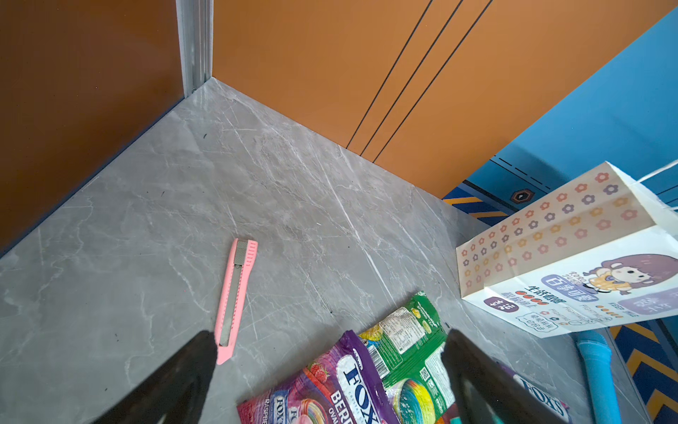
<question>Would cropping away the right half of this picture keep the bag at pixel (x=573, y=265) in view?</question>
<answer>no</answer>
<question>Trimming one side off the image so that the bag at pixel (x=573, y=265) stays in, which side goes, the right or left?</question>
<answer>left</answer>
